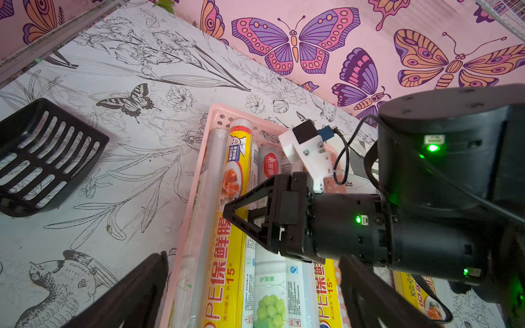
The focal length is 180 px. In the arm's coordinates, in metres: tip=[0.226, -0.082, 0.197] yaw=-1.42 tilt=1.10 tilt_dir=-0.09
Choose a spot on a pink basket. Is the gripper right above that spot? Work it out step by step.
Pink basket: at (223, 114)
Where the gripper would land: (199, 277)
Error right in the image ≈ -0.003 m
Error up in the image ≈ 0.210 m
Image right, in the arm's axes = (cos(yaw), sin(yaw)) = (cos(-1.42), sin(-1.42)) = (0.150, -0.989)
Image up, in the arm's axes = (-sin(yaw), cos(yaw)) = (0.989, 0.150)
Move = error right · image right + error up · image up = -0.003 · (0.150, -0.989) + 0.210 · (0.989, 0.150) = (0.207, 0.034) m
Goal = tip + move = (0.226, -0.082) + (0.207, 0.034) = (0.433, -0.048) m
Distance to move = √(0.207² + 0.034²) = 0.210 m
Lined up (within 0.02 m)? 0.210 ≥ 0.02, so no
